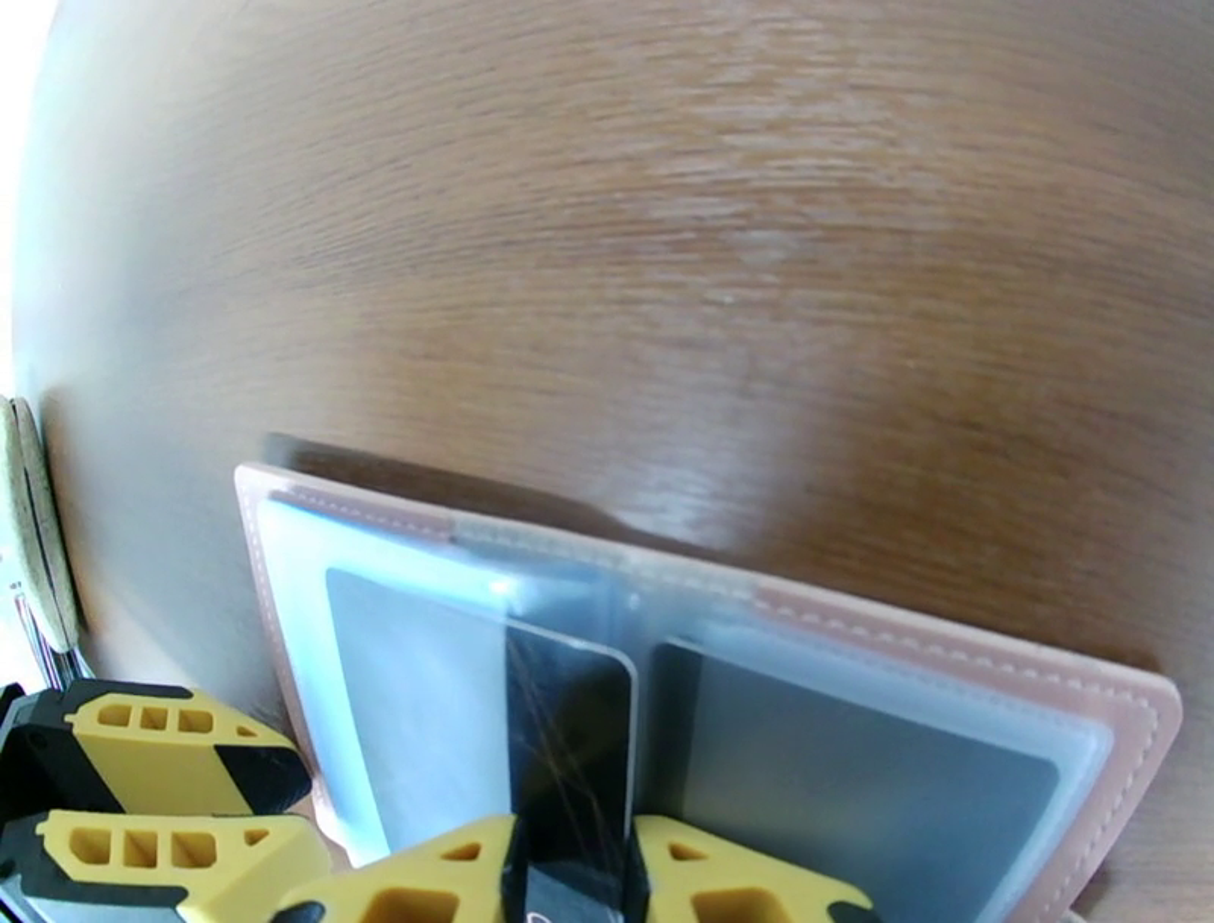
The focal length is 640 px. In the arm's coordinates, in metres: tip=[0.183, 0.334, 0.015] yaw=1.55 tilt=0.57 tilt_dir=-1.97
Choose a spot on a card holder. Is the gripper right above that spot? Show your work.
Card holder: at (958, 770)
Going straight down, the gripper lands at: (607, 823)
Error right in the picture ≈ 0.046 m
Error up in the picture ≈ 0.027 m
Picture right, in the arm's axes = (cos(yaw), sin(yaw)) = (cos(1.55), sin(1.55)) = (0.021, 1.000)
Picture up, in the arm's axes = (-sin(yaw), cos(yaw)) = (-1.000, 0.021)
Move = error right × picture right + error up × picture up = 0.046 × (0.021, 1.000) + 0.027 × (-1.000, 0.021) = (-0.026, 0.047) m
Goal = tip + move = (0.183, 0.334) + (-0.026, 0.047) = (0.157, 0.381) m
Distance to move = √((-0.026)² + 0.047²) = 0.054 m
Lined up (within 0.02 m)? 0.054 ≥ 0.02, so no
